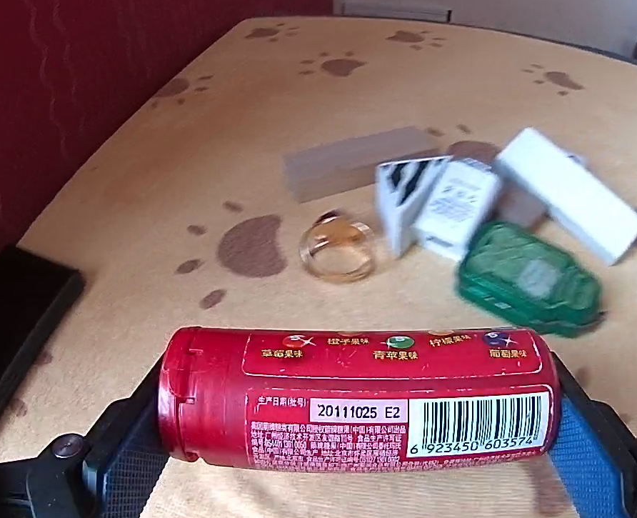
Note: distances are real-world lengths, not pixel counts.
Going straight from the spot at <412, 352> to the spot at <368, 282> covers 109 mm.
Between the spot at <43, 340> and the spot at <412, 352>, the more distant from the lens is the spot at <43, 340>.
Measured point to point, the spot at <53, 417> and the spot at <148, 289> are 79 mm apart.
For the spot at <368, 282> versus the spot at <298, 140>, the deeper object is the spot at <298, 140>.
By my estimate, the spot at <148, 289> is 204 mm from the camera.
